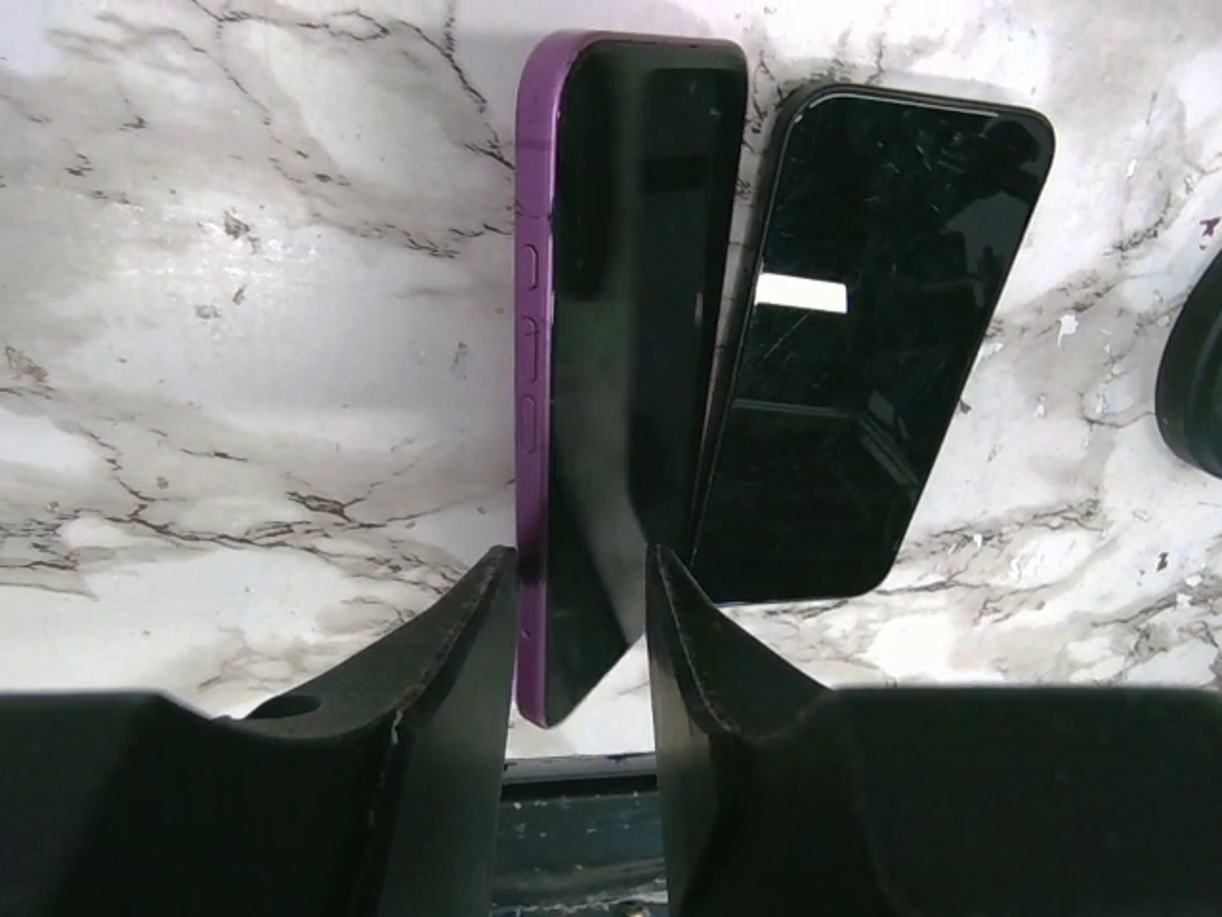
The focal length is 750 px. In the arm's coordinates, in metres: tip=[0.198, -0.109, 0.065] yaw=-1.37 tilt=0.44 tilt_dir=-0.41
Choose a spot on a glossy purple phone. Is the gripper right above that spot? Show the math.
Glossy purple phone: at (611, 285)
Spot straight below the gripper: (570, 529)
Error right in the picture ≈ 0.013 m
Error up in the picture ≈ 0.047 m
Picture right, in the arm's axes = (cos(yaw), sin(yaw)) = (cos(-1.37), sin(-1.37)) = (0.199, -0.980)
Picture up, in the arm's axes = (-sin(yaw), cos(yaw)) = (0.980, 0.199)
Move = error right × picture right + error up × picture up = 0.013 × (0.199, -0.980) + 0.047 × (0.980, 0.199) = (0.049, -0.003) m
Target = tip + move = (0.198, -0.109) + (0.049, -0.003) = (0.247, -0.112) m
Distance to move = √(0.049² + (-0.003)²) = 0.049 m
Lined up (within 0.02 m)? 0.049 ≥ 0.02, so no
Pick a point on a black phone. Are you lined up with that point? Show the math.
Black phone: at (869, 346)
Spot straight below the gripper: (570, 529)
Error right in the picture ≈ 0.087 m
Error up in the picture ≈ 0.021 m
Picture right, in the arm's axes = (cos(yaw), sin(yaw)) = (cos(-1.37), sin(-1.37)) = (0.199, -0.980)
Picture up, in the arm's axes = (-sin(yaw), cos(yaw)) = (0.980, 0.199)
Move = error right × picture right + error up × picture up = 0.087 × (0.199, -0.980) + 0.021 × (0.980, 0.199) = (0.038, -0.081) m
Target = tip + move = (0.198, -0.109) + (0.038, -0.081) = (0.236, -0.190) m
Distance to move = √(0.038² + (-0.081)²) = 0.089 m
Lined up (within 0.02 m)? 0.089 ≥ 0.02, so no
